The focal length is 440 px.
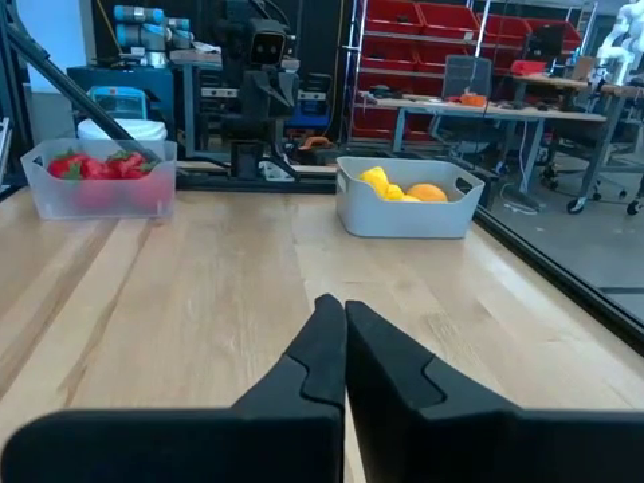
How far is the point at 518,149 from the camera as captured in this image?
145.57 inches

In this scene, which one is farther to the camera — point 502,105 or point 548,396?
point 502,105

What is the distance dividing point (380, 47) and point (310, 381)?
3.861m

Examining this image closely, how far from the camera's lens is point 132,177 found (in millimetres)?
608

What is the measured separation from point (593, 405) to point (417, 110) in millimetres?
2983

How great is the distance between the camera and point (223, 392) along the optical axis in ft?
1.049

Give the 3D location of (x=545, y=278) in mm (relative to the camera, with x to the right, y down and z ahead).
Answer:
(274, 45, 544)

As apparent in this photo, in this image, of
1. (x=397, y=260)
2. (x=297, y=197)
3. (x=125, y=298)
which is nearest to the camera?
(x=125, y=298)

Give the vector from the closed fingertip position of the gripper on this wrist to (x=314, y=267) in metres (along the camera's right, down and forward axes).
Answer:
(-0.015, 0.012, 0.407)

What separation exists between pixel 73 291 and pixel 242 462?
1.490 feet

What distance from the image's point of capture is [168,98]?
2.747 m

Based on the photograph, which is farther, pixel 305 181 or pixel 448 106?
pixel 448 106

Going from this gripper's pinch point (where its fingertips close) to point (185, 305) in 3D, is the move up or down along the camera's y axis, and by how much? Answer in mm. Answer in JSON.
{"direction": "down", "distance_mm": 43}

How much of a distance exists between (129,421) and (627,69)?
13.672ft

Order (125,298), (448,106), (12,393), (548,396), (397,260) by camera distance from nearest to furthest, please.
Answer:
1. (12,393)
2. (548,396)
3. (125,298)
4. (397,260)
5. (448,106)

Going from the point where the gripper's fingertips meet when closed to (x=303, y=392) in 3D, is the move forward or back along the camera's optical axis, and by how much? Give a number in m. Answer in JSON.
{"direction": "back", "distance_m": 0.047}

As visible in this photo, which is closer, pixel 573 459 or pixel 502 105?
pixel 573 459

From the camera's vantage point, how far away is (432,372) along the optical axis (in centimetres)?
7.1

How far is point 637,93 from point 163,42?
10.842 ft

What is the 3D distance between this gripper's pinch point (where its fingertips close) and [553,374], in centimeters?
34.1

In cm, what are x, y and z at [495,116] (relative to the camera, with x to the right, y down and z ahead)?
(125.4, -90.8, 320.3)

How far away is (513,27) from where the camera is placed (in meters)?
3.568

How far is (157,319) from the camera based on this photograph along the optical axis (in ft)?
1.287

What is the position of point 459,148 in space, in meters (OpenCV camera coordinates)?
(1.124, -0.765, 3.626)

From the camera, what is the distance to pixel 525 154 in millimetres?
3636

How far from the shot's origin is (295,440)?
0.115 feet

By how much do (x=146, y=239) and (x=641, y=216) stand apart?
4.124 metres
